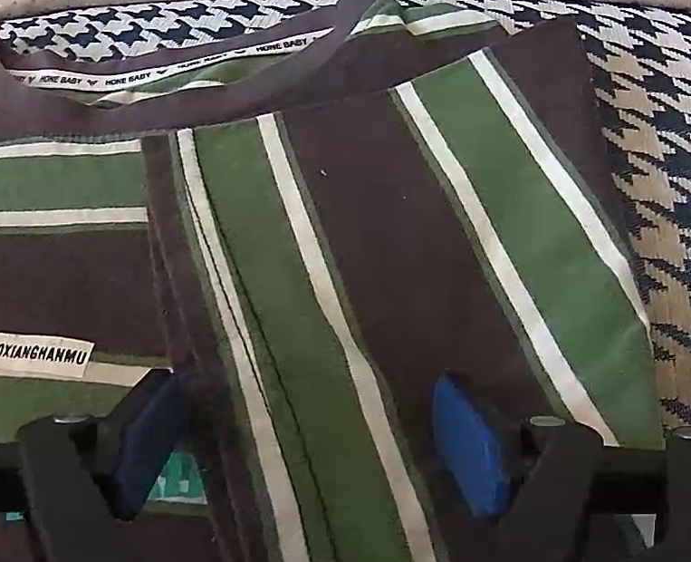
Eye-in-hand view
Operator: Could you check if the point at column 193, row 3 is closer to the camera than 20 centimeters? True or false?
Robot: False
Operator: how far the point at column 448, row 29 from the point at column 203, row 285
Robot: 13.3 centimeters
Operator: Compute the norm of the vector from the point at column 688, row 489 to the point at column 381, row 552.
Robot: 7.9 centimeters
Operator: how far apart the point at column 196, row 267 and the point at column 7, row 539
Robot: 8.9 centimeters
